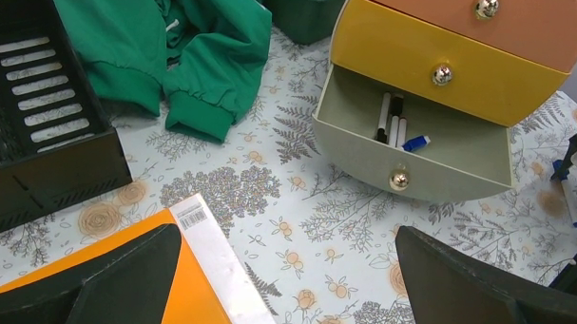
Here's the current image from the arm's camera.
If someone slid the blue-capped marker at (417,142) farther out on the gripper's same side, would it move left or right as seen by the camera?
right
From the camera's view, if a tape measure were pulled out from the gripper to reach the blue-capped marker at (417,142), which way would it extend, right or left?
right
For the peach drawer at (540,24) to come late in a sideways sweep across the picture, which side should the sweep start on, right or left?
left
